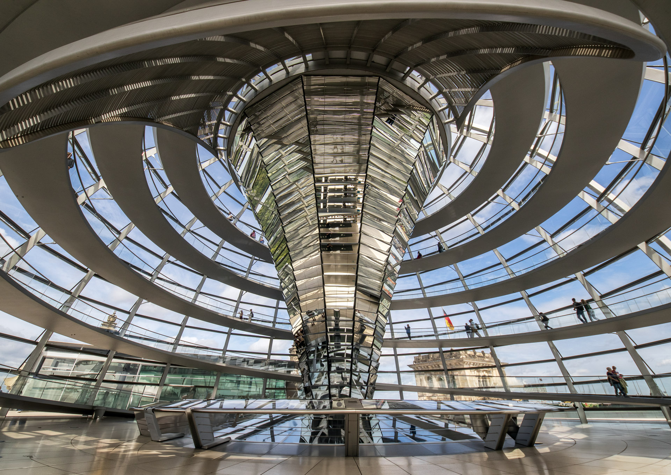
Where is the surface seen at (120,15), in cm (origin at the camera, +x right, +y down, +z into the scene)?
(-473, -487, 738)

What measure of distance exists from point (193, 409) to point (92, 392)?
13434 millimetres

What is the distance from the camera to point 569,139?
12.5 m

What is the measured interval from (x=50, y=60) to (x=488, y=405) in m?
9.85

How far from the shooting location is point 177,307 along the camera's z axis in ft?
72.9

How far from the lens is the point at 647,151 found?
1169 centimetres

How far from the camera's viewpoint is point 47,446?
7.20 meters

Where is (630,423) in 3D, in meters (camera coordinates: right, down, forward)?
(12.50, 7.88, 14.25)

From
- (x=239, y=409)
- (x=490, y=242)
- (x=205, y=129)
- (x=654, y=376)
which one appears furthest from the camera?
(x=490, y=242)

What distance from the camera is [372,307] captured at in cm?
1435

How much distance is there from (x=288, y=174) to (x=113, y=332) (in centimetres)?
1425

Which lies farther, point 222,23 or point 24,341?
point 24,341

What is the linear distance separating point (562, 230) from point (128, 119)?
23132 millimetres

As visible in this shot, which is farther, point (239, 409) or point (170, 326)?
point (170, 326)

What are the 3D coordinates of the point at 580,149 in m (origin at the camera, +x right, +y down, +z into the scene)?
(9.38, -3.36, 12.88)

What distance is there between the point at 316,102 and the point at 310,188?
301cm

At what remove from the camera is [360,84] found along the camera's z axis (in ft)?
35.3

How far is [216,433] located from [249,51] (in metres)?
9.79

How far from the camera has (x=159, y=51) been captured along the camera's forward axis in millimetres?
6891

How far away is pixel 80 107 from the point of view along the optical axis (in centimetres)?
711

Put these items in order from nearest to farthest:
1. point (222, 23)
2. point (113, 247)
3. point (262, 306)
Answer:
point (222, 23) < point (113, 247) < point (262, 306)

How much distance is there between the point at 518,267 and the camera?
22.7 m

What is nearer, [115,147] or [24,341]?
[115,147]
